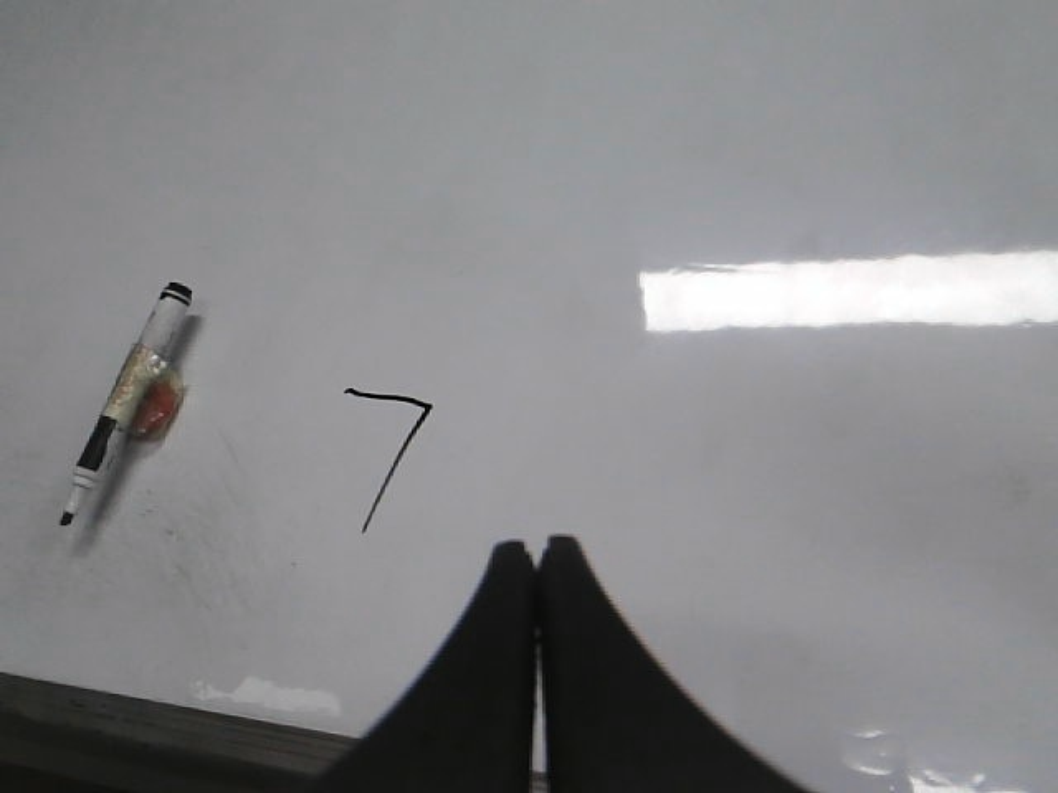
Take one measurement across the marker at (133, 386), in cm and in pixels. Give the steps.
Actual size ≈ 13.7 cm
Endpoints: (61, 524), (186, 287)
Apparent size = √((186 − 61)² + (524 − 287)²) = 268 px
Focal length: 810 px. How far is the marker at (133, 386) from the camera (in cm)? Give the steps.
Depth = focal length × actual size ÷ apparent size = 810 × 13.7 ÷ 268 = 41.4 cm
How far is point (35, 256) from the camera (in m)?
0.537
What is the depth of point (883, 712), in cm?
29.6
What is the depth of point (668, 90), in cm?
43.4
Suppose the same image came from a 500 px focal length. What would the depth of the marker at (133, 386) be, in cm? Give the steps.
Depth = focal length × actual size ÷ apparent size = 500 × 13.7 ÷ 268 = 25.6 cm
